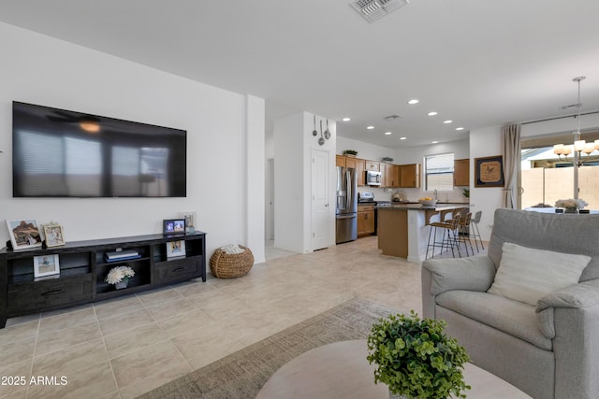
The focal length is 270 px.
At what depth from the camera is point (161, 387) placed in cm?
156

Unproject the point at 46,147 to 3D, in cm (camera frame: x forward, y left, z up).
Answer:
(263, 250, 52)

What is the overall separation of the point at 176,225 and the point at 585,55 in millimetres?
5284

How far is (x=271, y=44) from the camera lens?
285 cm

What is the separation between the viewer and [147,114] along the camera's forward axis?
3.36m

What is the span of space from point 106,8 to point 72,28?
59 centimetres

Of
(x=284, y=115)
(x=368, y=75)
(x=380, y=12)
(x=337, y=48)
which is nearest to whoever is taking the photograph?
(x=380, y=12)

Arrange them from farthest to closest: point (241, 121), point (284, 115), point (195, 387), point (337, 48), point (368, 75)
point (284, 115) → point (241, 121) → point (368, 75) → point (337, 48) → point (195, 387)

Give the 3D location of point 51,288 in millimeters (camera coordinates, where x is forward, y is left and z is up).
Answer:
(2432, 2269, -812)

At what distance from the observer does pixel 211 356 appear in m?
1.87

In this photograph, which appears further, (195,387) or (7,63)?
(7,63)

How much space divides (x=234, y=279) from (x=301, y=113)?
3.28m

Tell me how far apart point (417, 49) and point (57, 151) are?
394 centimetres

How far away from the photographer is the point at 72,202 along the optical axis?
2.84 meters

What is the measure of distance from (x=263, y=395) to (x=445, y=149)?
8.60m

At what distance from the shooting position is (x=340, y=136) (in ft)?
23.9

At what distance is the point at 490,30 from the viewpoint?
2584 millimetres

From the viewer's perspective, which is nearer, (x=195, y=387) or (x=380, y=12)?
(x=195, y=387)

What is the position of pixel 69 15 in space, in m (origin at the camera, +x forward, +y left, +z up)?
(2.42, 2.09, 1.68)

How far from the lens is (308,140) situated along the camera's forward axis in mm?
5207

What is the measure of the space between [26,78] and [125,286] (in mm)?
2311

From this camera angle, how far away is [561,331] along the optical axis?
1224 mm

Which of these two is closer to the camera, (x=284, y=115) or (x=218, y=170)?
(x=218, y=170)
